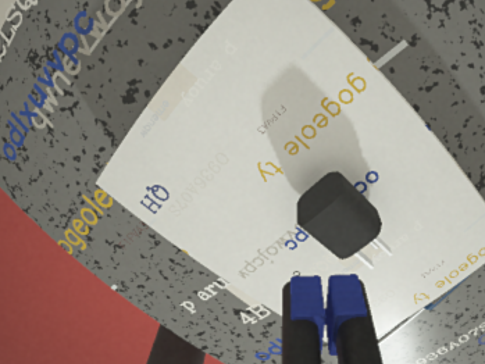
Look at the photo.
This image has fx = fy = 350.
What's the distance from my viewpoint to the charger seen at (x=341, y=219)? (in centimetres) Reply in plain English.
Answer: Along the camera's viewing axis, the charger seen at (x=341, y=219) is 15.5 cm out.
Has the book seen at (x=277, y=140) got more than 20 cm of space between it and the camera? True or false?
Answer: False
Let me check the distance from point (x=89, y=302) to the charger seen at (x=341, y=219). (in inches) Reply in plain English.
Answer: Measured point to point, point (x=89, y=302) and the charger seen at (x=341, y=219) are 70.2 in apart.
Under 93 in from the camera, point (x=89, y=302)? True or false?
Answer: True
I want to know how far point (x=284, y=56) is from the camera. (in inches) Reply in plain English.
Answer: From the lens, point (x=284, y=56) is about 5.9 in away.
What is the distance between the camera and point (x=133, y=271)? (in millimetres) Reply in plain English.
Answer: The camera is separated from point (x=133, y=271) by 277 mm.
